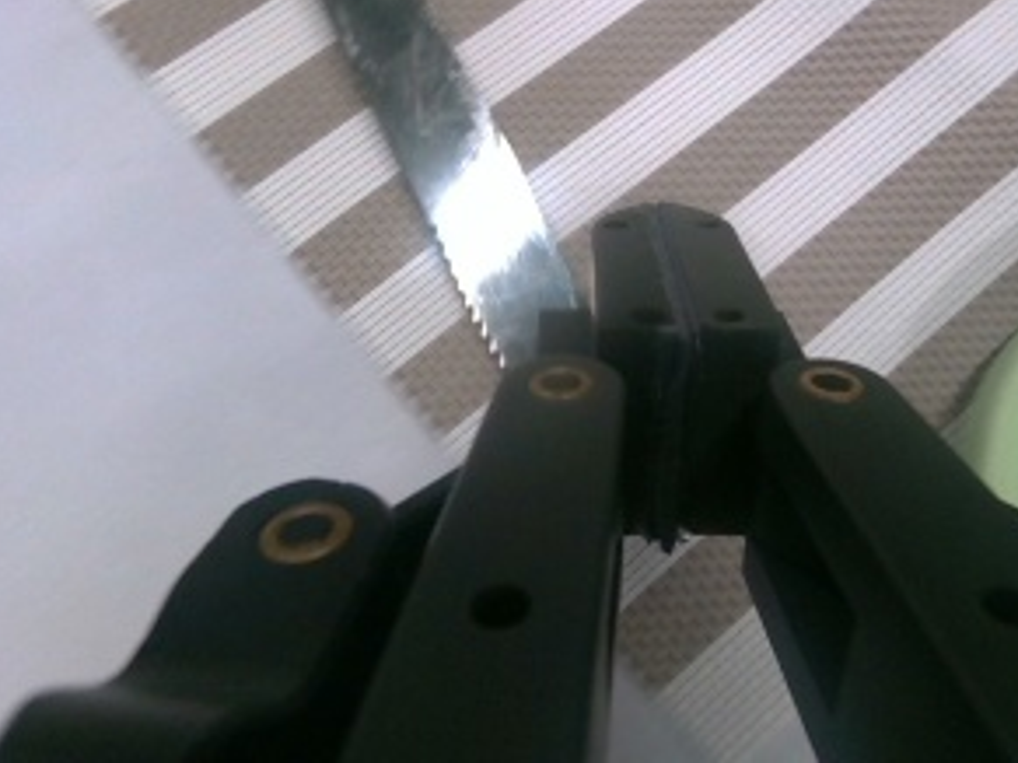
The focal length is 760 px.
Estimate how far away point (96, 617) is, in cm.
9.8
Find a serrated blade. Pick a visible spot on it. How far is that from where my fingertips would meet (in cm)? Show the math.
Where the fingertips would meet: pixel (635, 310), depth ≈ 10.8 cm
Serrated blade: pixel (439, 134), depth ≈ 11.0 cm
Ahead = object depth - fingertip depth = 11.0 - 10.8 = 0.2 cm
Right of the fingertips ≈ -2.8 cm
Down from the fingertips ≈ -2.6 cm
Distance = √(ahead² + right² + down²) = √(0.2² + (-2.8)² + (-2.6)²) = 3.8 cm
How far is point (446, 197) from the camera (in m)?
0.109
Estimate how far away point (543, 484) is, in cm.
6.5
